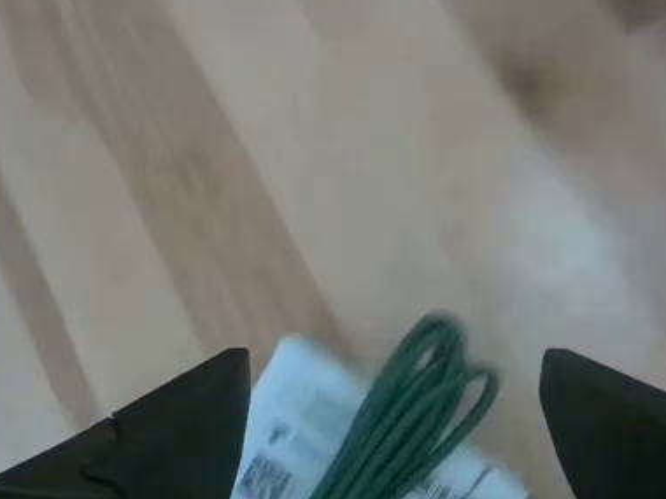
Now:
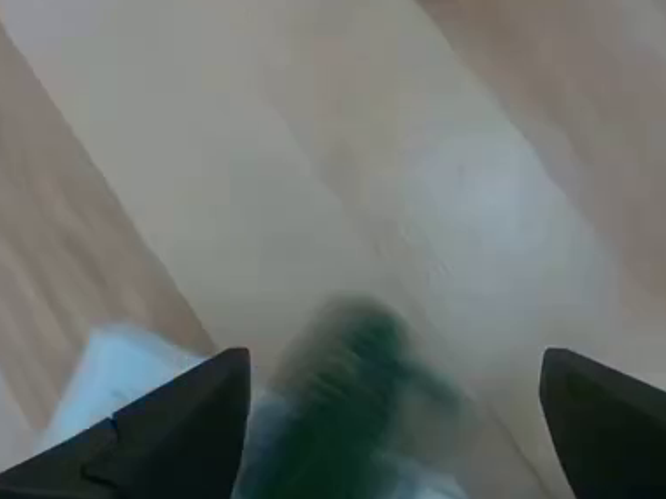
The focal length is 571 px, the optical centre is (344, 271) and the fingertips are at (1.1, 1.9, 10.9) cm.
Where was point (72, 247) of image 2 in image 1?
[261, 276]
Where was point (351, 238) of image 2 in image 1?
[454, 282]
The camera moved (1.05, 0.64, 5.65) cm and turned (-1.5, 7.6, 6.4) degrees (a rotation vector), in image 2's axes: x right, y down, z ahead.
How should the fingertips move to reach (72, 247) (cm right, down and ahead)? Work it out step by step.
Match in image 1: (261, 276)
Lens distortion: small
Without the rotation = (261, 276) rotated by (1.5, -7.6, -6.4) degrees = (182, 275)
Shift in x = 182 - 72 = 110 px
Pixels from centre = 182 - 344 = -162 px
Depth = (focal length * move right - pixels from centre * move ahead) / shift = (571 * 1.05 - (-162) * 5.65) / 110 = (599.55 - (-915.3)) / 110 = 1514.85 / 110 = 13.8 cm
Right of the camera = (x - centre x) * depth / focal length = (72 - 344) * 13.8 / 571 = -6.6 cm
Down from the camera = (y - centre y) * depth / focal length = (247 - 271) * 13.8 / 571 = -0.6 cm
From the fingertips = (right, down, depth) - fingertips = (-6.6, -0.6, 13.8) - (1.1, 1.9, 10.9) = (-7.7, -2.5, 2.9) cm
Would closing now pinch that exact spot? no
